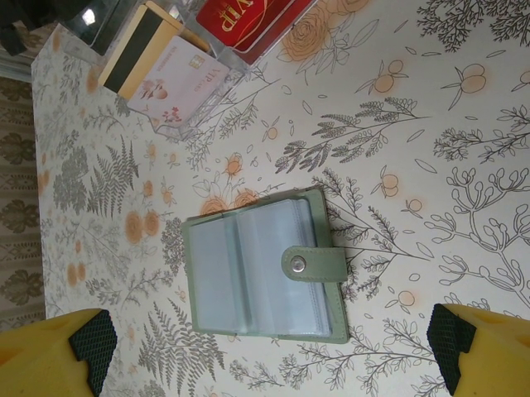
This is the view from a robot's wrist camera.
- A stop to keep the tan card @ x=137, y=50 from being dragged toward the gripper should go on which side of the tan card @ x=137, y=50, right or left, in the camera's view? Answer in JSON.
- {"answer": "right"}
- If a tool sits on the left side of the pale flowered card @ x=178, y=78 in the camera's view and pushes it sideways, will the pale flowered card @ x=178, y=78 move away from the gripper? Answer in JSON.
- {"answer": "no"}
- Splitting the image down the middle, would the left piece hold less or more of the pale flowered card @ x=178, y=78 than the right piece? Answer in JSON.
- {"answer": "more"}
